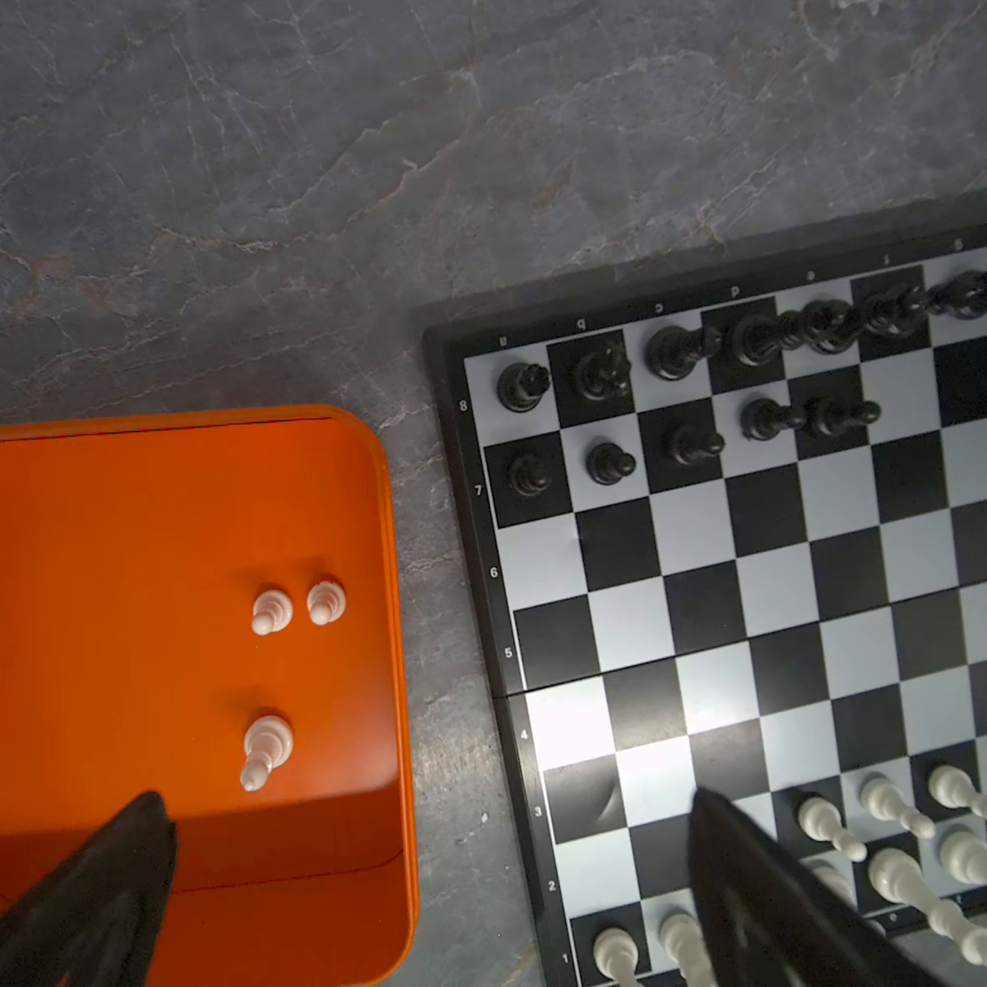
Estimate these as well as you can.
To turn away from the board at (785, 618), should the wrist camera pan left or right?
left
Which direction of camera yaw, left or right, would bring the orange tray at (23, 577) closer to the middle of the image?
left
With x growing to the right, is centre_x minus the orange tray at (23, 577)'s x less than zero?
no
